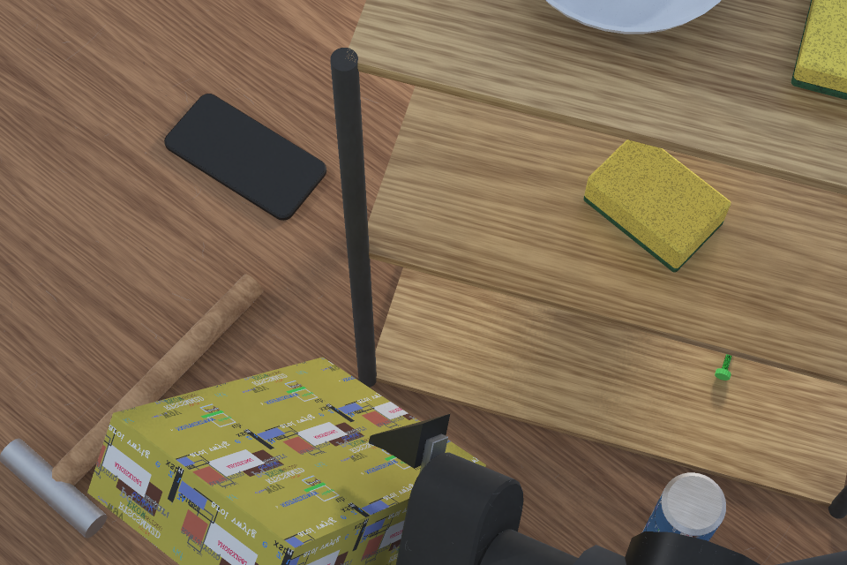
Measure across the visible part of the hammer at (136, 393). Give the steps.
Real size: about 27.9 cm
Opposite edges: (42, 499), (244, 273)
Apparent size = sqrt((244 - 42)^2 + (499 - 273)^2) = 303 px
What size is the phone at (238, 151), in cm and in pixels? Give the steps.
Real size: about 15.6 cm
Opposite edges: (183, 116), (308, 195)
Apparent size = sqrt((308 - 183)^2 + (195 - 116)^2) = 148 px
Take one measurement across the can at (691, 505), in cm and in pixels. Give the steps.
Real size: about 5.5 cm
Opposite edges: (658, 501), (725, 510)
Apparent size = sqrt((725 - 658)^2 + (510 - 501)^2) = 68 px
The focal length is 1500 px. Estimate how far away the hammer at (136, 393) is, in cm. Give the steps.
Distance from the camera = focal length * real size / apparent size = 1500 * 27.9 / 303 = 138.1 cm
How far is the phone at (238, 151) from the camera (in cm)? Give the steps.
Distance from the camera = focal length * real size / apparent size = 1500 * 15.6 / 148 = 158.1 cm
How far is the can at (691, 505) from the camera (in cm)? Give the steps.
Distance from the camera = focal length * real size / apparent size = 1500 * 5.5 / 68 = 121.3 cm
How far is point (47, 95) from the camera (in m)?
1.542
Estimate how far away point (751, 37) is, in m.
0.931
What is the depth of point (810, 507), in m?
1.365
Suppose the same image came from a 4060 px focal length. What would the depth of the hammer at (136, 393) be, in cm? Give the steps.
Distance from the camera = focal length * real size / apparent size = 4060 * 27.9 / 303 = 373.8 cm
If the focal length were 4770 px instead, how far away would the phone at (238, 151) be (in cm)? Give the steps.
Distance from the camera = focal length * real size / apparent size = 4770 * 15.6 / 148 = 502.8 cm
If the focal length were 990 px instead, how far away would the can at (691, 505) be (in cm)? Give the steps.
Distance from the camera = focal length * real size / apparent size = 990 * 5.5 / 68 = 80.1 cm
